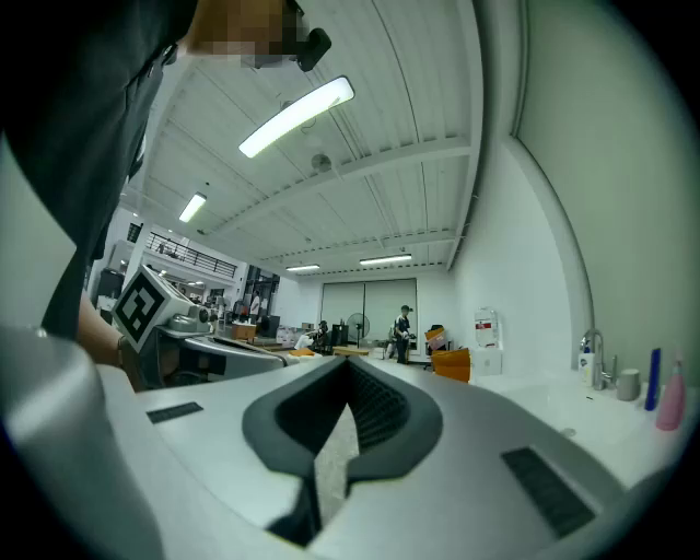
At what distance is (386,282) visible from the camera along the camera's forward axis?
5.024 meters

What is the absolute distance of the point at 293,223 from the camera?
2902 millimetres

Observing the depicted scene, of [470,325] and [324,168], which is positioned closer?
[324,168]

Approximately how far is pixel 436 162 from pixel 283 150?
1709 mm

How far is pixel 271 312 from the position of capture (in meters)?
6.113

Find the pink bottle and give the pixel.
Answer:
(671,399)

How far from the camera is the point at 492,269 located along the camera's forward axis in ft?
5.118

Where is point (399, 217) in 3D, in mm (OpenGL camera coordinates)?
(807, 995, -2599)

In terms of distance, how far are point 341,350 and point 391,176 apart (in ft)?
12.170

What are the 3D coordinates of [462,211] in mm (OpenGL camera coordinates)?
(1577, 930, -2004)

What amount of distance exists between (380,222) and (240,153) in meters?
2.291

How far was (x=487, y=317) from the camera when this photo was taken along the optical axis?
1431mm

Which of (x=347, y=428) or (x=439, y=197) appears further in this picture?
(x=439, y=197)

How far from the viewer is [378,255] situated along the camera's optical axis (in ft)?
13.459

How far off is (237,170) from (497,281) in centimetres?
336.9

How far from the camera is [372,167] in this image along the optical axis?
60.33 inches

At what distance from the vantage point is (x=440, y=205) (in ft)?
7.208

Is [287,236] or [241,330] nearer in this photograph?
[287,236]
